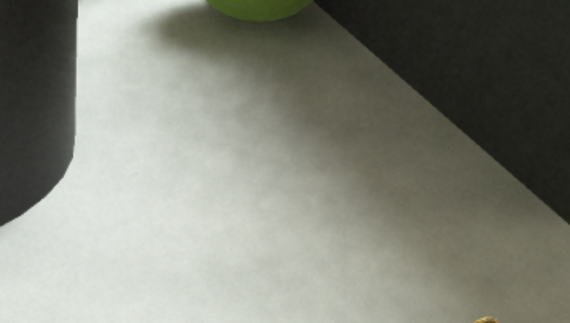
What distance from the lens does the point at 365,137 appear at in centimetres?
46.7

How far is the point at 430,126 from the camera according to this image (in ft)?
1.58

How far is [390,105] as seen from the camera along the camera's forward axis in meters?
0.50

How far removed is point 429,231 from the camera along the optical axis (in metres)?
0.40

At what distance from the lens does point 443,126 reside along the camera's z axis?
484 mm
